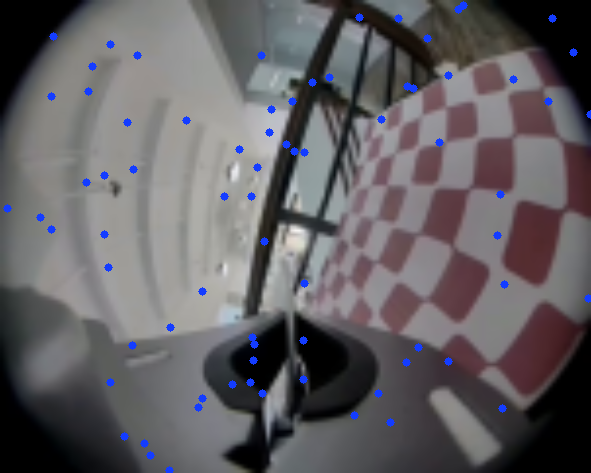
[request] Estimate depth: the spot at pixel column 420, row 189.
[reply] 204 mm
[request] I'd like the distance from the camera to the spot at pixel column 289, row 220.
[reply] 566 mm
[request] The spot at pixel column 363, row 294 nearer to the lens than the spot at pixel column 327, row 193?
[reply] yes
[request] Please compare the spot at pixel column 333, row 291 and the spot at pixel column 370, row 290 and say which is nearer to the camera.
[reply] the spot at pixel column 370, row 290
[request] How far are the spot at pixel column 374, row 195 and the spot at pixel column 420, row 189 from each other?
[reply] 140 mm
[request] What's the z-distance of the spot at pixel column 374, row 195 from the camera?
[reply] 340 mm
